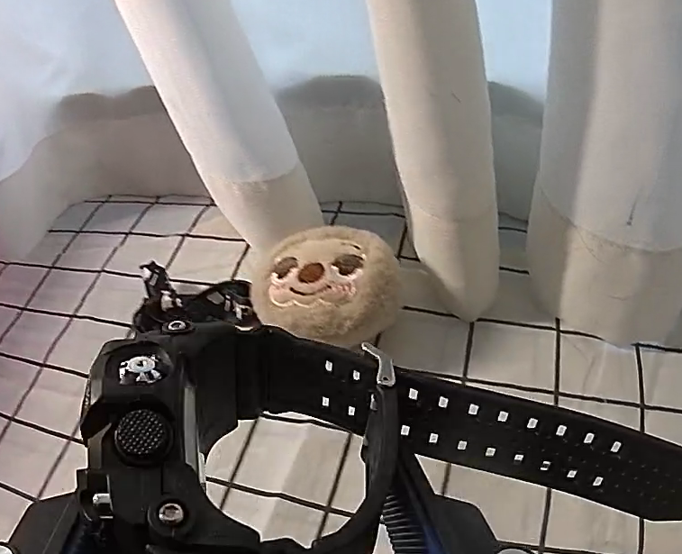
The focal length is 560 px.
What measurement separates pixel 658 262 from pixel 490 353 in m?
0.099

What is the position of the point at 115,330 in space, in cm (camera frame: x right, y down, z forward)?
(-13.4, 3.1, 31.0)

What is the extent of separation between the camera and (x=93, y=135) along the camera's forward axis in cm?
38.1

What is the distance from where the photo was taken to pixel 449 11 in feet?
0.597

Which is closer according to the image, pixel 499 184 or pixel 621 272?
pixel 621 272

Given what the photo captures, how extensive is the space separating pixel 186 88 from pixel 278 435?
171 mm

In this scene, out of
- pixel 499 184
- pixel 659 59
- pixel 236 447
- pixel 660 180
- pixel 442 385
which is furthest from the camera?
pixel 499 184

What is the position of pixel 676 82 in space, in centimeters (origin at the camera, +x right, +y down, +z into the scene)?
(12.3, -7.1, 16.4)

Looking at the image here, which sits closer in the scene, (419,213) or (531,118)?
(419,213)

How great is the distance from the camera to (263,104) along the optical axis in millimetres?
253

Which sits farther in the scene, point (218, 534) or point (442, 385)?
point (442, 385)

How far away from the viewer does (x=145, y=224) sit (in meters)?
0.381

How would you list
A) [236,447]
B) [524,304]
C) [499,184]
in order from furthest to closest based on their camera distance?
[499,184]
[524,304]
[236,447]

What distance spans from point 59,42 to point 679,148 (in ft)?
1.232

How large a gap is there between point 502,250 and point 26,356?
301 millimetres

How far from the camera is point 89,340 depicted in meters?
0.306

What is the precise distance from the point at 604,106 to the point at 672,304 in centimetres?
11.8

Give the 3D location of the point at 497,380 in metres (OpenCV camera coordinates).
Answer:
(0.079, 0.050, 0.266)

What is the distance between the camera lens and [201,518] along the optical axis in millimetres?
78

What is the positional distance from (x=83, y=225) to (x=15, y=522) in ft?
0.781

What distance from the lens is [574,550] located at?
0.201 m

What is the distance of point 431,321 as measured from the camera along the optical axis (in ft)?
0.968

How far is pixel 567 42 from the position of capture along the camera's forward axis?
0.191 metres
